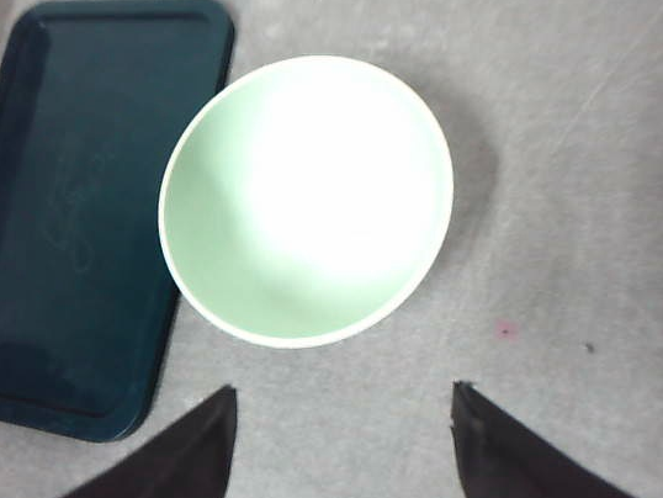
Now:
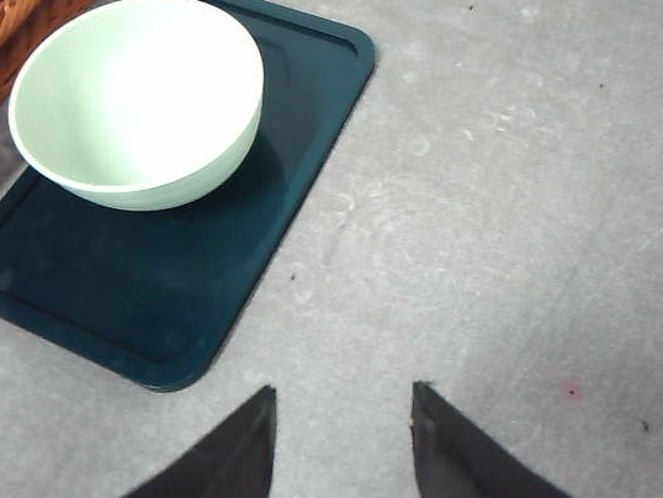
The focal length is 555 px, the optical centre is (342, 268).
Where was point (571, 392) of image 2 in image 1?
[504, 332]
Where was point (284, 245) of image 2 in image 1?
hidden
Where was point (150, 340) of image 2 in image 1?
[92, 395]
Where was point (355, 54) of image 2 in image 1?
[209, 25]
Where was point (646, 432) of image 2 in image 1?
[591, 353]
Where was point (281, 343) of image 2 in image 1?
[212, 362]
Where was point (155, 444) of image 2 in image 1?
hidden
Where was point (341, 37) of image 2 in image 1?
[192, 12]
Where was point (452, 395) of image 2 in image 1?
[386, 368]
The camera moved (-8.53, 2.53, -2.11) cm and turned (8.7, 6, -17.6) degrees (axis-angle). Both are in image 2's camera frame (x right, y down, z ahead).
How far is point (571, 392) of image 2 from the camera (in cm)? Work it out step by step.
Same point in image 1: (504, 332)
Lens distortion: small
Corrected for the turn = (504, 332) rotated by (-8.7, -6, 17.6) degrees = (408, 454)
Parallax in x = 408 - 571 = -163 px
Pixels from centre = 408 - 342 = 66 px
Depth = (focal length · move right - pixels from centre · move ahead) / parallax = (555 · (-8.53) - 66 · (-2.11)) / (-163) = (-4734.15 - (-139.26)) / (-163) = -4594.89 / (-163) = 28.2 cm
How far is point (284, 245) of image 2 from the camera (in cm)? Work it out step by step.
Same point in image 1: hidden, so can't triangulate
Estimated depth ≈ 32.4 cm
